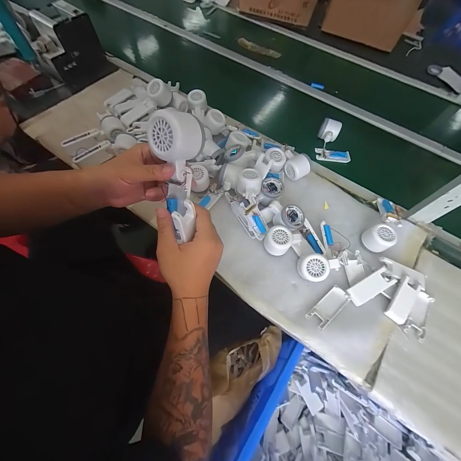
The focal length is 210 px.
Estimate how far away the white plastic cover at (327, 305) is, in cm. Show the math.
Opposite edges: (348, 296), (318, 328)
True span ≈ 9.1 cm
Span in pixels = √((348 - 318)² + (328 - 296)²) = 44 px
Distance from the camera = focal length × true span / span in pixels = 210 × 9.1 / 44 = 43.4 cm
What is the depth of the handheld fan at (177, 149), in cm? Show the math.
Opposite edges: (155, 111), (191, 240)
True span ≈ 18.3 cm
Span in pixels = √((191 - 155)² + (240 - 111)²) = 134 px
Distance from the camera = focal length × true span / span in pixels = 210 × 18.3 / 134 = 28.7 cm
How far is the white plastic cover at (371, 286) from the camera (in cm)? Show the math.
Opposite edges: (351, 301), (390, 276)
True span ≈ 9.9 cm
Span in pixels = √((390 - 351)² + (301 - 276)²) = 46 px
Distance from the camera = focal length × true span / span in pixels = 210 × 9.9 / 46 = 45.2 cm
